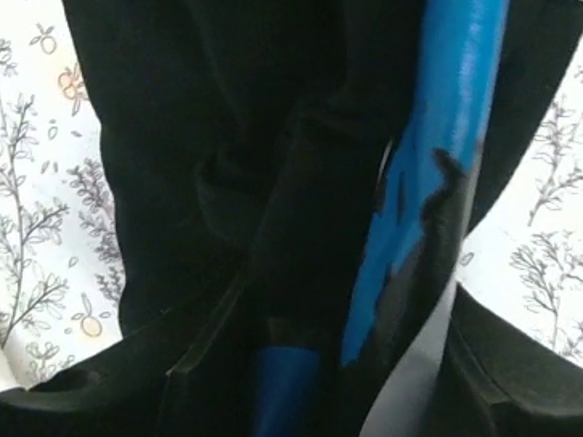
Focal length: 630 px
Query: Find the depth of the point at x=18, y=53. (in inches) Just the number.
Result: 8.6
Query: camera to the point at x=310, y=116 distance pls
(in inches) Just the number.
Result: 4.5
Query: In this photo, does the point at x=159, y=216 lie less than 10 inches from the point the shot was taken from? Return a boolean.
Result: true
Query: Which lies at a shorter distance from the camera: the point at x=79, y=267 or the point at x=177, y=190?
Result: point at x=177, y=190
Query: The point at x=310, y=116 is how far from the point at x=159, y=216 (inches)? Just the number.
Result: 3.1
